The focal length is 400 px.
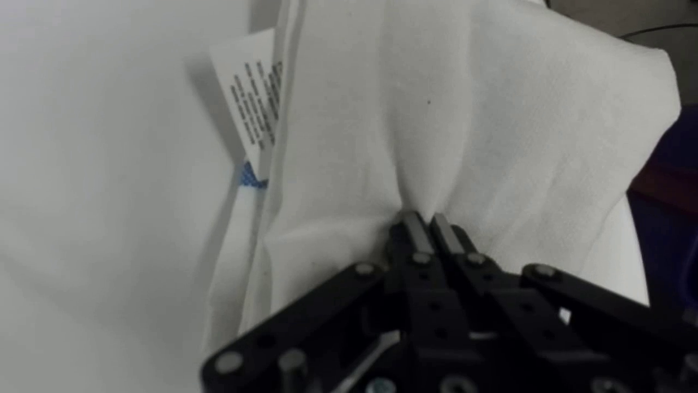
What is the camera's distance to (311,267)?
0.553ft

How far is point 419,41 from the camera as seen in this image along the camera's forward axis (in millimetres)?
157

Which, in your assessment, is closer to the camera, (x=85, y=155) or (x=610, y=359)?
(x=610, y=359)

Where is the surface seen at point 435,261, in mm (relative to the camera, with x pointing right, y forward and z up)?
(28, 129, -20)

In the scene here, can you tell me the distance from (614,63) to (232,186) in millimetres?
165

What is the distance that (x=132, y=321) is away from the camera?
0.169 meters

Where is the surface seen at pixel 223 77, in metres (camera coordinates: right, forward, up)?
(-0.047, 0.149, 0.045)

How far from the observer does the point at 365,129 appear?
16.3cm

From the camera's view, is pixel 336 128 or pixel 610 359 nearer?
pixel 610 359

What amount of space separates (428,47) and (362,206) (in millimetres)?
69

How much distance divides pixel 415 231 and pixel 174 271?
3.96 inches

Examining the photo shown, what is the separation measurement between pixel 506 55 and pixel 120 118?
152 millimetres

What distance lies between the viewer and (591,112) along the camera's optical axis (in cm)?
16.7

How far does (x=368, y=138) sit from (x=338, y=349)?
8.6 cm

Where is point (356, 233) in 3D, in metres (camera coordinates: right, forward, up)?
(0.003, 0.173, -0.015)

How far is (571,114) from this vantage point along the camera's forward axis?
166 mm

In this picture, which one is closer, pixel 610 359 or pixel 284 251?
pixel 610 359

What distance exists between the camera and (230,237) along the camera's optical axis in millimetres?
169

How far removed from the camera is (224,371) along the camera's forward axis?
81mm

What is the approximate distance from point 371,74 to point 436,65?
2.6cm

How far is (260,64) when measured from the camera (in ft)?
0.510
